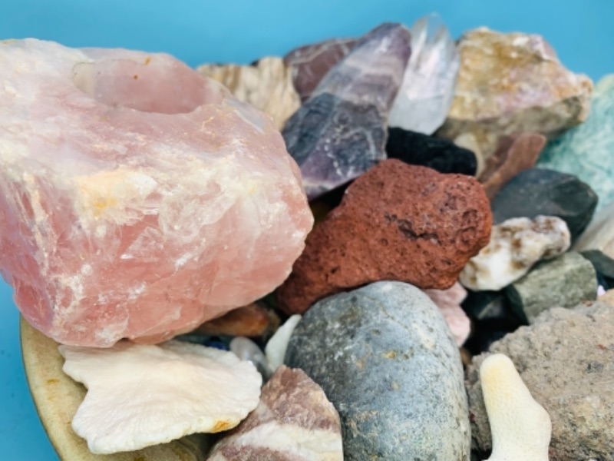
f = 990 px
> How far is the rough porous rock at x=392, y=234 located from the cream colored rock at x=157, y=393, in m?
around 0.094 metres
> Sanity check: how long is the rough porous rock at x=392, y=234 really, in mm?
around 75 millimetres
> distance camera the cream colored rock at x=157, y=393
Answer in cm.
around 28.2 centimetres
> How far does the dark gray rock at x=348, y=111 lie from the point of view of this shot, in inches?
around 14.1 inches
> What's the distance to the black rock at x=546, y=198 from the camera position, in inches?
around 14.3 inches
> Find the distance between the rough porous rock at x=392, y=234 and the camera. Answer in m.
around 0.324 metres
